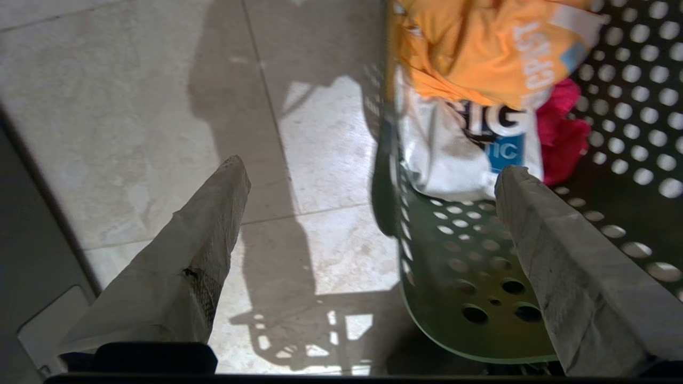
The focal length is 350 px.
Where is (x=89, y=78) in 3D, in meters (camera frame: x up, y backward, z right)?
(0.178, -0.510, -0.375)

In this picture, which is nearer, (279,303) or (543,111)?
(543,111)

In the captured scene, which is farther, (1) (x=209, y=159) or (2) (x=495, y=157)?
(1) (x=209, y=159)

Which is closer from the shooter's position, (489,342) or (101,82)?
(489,342)

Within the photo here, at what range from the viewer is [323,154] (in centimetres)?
52.0

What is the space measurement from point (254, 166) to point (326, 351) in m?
0.37

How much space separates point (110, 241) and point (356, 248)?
1.378 feet

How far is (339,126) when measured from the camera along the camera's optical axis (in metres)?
0.51

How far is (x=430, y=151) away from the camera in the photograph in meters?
0.37

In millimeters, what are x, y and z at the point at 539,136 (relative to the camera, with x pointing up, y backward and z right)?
(68, -379, 218)

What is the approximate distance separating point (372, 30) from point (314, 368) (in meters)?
0.59

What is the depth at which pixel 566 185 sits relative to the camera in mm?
371

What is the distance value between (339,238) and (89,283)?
1.517 feet

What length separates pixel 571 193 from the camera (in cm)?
36.2

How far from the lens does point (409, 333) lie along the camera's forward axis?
0.62 m

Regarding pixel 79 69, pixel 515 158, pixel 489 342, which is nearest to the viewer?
pixel 489 342

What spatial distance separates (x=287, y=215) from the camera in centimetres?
55.5

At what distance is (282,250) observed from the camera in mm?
576

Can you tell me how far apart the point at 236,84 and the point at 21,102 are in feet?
1.12

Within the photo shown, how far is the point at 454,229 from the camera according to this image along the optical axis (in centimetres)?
34.4

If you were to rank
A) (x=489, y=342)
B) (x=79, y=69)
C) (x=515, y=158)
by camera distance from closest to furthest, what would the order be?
(x=489, y=342), (x=515, y=158), (x=79, y=69)

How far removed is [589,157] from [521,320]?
0.21 meters

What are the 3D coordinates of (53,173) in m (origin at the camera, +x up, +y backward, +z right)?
(0.040, -0.562, -0.472)
